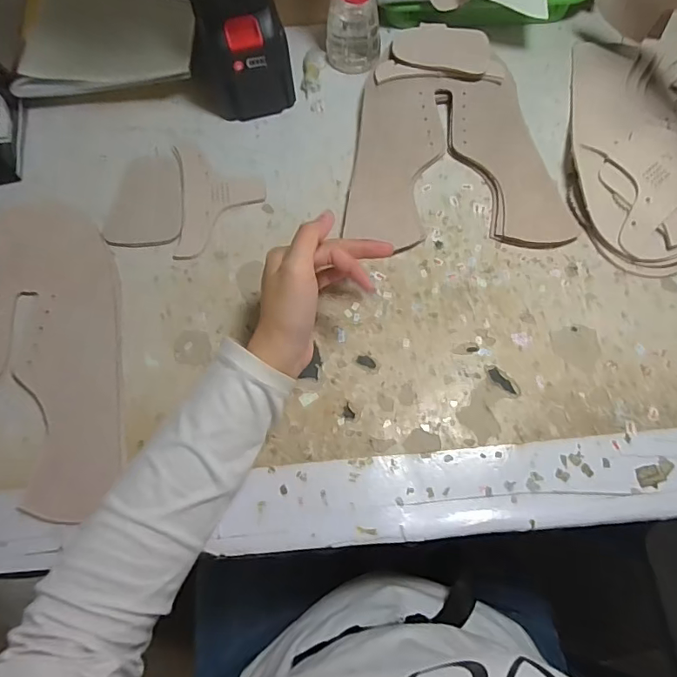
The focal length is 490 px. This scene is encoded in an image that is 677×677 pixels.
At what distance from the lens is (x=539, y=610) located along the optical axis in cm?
53.5

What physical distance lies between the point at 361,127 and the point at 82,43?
304mm

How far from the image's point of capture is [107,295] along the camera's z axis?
17.53 inches

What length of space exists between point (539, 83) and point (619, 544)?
0.889 m

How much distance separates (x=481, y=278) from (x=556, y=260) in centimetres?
7.5

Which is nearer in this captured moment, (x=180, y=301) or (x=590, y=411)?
(x=590, y=411)

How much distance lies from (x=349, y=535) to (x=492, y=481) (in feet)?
0.381

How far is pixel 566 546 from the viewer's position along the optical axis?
1035 millimetres

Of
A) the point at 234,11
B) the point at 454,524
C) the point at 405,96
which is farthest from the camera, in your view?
the point at 405,96

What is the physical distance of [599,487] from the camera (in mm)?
366

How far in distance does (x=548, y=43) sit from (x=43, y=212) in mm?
568

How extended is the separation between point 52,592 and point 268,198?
1.130 ft

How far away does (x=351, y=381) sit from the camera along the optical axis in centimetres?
40.8

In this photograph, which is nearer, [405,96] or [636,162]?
[636,162]

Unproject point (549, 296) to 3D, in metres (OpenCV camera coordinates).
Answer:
(0.192, -0.039, 0.424)

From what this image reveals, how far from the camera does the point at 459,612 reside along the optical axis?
1.325ft

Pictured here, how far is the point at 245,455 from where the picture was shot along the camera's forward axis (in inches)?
13.53

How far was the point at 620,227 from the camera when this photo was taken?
1.363ft

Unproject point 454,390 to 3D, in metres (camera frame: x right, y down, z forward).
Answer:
(0.098, 0.042, 0.400)

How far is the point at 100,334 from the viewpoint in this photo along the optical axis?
0.433 m

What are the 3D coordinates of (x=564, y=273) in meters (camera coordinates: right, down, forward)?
(0.210, -0.060, 0.430)

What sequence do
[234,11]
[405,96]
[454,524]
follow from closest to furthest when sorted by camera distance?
[454,524] → [234,11] → [405,96]

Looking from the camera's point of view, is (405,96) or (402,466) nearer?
(402,466)
